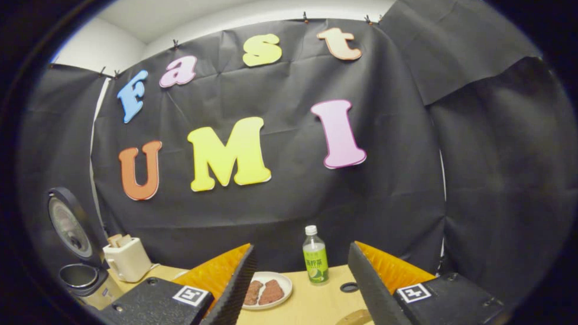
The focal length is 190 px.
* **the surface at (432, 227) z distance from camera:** 24 inches
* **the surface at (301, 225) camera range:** 26 inches
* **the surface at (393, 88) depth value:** 27 inches
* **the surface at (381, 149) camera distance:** 27 inches
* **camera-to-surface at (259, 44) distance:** 30 inches
